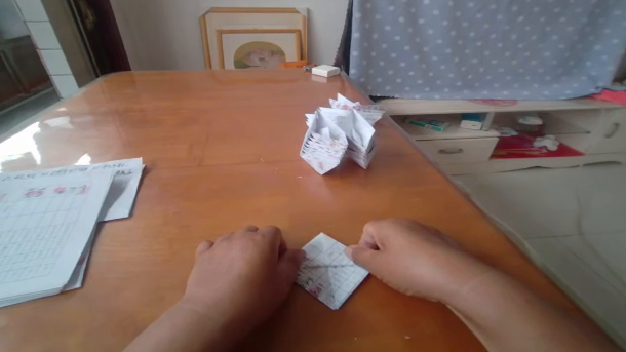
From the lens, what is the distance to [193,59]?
1419 millimetres

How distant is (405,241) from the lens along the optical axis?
0.320m

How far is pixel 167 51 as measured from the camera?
138.1 cm

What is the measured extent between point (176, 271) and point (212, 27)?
1419 millimetres

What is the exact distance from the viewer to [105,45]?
1.151m

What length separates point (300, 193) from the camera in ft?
1.637

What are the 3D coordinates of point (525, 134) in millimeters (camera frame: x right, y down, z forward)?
(1287, -343, 2006)

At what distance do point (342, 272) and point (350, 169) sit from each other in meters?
0.236

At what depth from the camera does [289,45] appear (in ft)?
4.621

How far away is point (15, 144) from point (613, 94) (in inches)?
151.96

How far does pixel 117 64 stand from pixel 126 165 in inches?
43.47

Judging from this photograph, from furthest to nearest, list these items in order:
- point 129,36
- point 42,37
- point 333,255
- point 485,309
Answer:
point 129,36 > point 42,37 > point 333,255 > point 485,309

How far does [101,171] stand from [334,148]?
0.365 meters

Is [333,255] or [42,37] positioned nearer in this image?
[333,255]

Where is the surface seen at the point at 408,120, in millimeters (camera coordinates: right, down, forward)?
(468, -365, 1579)

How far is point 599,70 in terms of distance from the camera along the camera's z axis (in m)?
1.585

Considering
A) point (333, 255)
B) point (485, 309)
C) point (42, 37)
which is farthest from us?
point (42, 37)

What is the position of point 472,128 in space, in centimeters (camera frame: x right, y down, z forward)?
(81.9, -32.9, 167.9)

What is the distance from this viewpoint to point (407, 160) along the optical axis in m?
0.586

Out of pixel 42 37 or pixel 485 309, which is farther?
pixel 42 37

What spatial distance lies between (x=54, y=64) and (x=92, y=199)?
48.20 inches

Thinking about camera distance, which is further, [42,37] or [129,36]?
[129,36]

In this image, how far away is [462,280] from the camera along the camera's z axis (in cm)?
28.2
